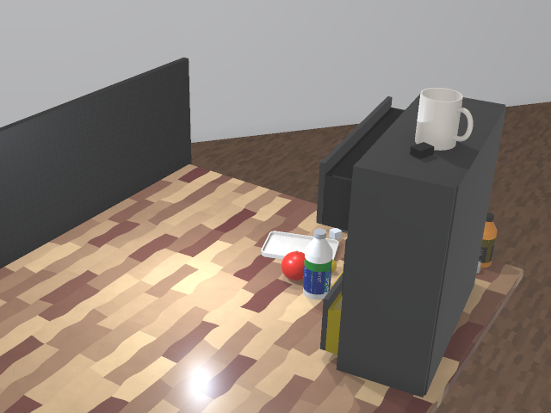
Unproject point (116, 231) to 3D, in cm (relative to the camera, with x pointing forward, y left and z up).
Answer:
(218.0, 45.1, -7.2)

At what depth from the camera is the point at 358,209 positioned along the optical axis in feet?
4.870

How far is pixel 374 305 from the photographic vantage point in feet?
5.134

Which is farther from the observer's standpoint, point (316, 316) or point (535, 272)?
point (535, 272)

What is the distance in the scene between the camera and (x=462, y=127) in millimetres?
1634

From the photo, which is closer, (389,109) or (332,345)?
(332,345)

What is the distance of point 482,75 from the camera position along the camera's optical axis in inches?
221.75

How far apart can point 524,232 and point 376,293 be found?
2.835 meters

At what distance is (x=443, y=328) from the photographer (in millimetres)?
1637

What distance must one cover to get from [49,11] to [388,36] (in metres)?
2.223

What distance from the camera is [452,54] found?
5.461m

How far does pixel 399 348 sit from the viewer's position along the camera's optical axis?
1.585 meters

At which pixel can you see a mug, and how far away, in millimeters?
(441, 118), 1493 millimeters

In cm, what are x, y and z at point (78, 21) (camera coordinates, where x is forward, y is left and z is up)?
(447.7, 114.8, 108.2)

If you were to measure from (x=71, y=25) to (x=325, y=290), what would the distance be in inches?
123.96

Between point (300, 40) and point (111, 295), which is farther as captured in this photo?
point (300, 40)

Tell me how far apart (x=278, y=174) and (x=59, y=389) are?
10.445 feet

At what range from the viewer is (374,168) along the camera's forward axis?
1443mm

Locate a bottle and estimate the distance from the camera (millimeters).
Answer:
(318, 267), 1869 millimeters
